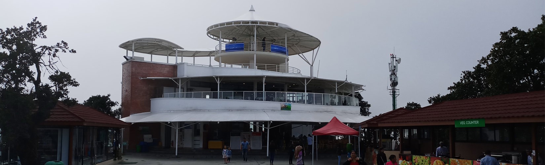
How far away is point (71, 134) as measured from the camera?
61.2 feet

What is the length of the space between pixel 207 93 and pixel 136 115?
612cm

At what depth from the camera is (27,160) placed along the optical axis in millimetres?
16859

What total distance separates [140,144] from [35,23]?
62.0 feet

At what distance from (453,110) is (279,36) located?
2362 centimetres

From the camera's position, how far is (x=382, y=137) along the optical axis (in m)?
28.6

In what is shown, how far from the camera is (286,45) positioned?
38438mm

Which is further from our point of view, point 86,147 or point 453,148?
point 86,147

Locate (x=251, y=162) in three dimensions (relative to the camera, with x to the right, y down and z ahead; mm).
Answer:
(-1184, 4502, 27500)

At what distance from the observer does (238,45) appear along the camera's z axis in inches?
1521

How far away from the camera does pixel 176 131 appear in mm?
34812

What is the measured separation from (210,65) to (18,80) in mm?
24440

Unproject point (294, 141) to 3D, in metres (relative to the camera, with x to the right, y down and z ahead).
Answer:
(1.56, 4.22, 35.06)

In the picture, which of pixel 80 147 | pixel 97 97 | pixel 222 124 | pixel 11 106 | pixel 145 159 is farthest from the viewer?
pixel 97 97

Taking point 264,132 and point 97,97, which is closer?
point 264,132

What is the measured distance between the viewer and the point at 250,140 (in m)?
33.1

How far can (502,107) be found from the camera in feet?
47.7

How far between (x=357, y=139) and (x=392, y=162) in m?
29.3

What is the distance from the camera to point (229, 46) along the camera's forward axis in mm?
38844

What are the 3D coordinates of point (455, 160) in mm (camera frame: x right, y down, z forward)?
(5354, 2270, 14219)

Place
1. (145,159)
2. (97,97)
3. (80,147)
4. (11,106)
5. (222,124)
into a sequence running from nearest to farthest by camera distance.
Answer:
1. (11,106)
2. (80,147)
3. (145,159)
4. (222,124)
5. (97,97)

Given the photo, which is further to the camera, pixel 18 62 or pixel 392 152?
pixel 392 152

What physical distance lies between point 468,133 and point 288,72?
23.2 meters
